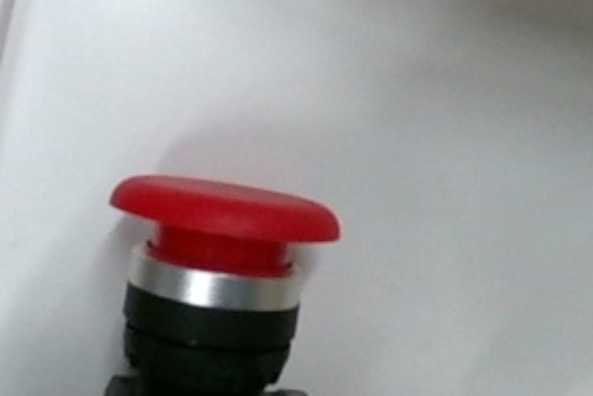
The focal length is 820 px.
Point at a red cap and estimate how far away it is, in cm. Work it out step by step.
Location: (219, 227)
Edge pixels: (134, 214), (321, 241)
Span in pixels = √((321 - 134)² + (241 - 214)²) = 189 px
Actual span ≈ 3.0 cm
Depth = focal length · actual span / span in pixels = 820 · 3.0 / 189 = 13.0 cm
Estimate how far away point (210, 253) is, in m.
0.128
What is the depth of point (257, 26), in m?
0.158
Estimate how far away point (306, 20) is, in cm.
16.0
